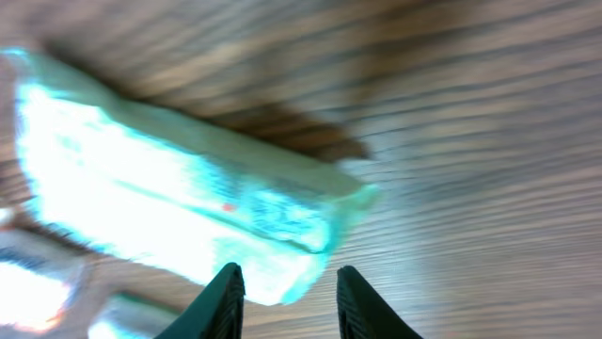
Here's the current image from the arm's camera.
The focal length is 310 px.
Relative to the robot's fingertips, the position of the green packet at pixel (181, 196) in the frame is higher.
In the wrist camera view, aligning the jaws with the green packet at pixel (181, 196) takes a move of 0.041 m left and 0.018 m up.
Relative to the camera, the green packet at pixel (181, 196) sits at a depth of 0.106 m.
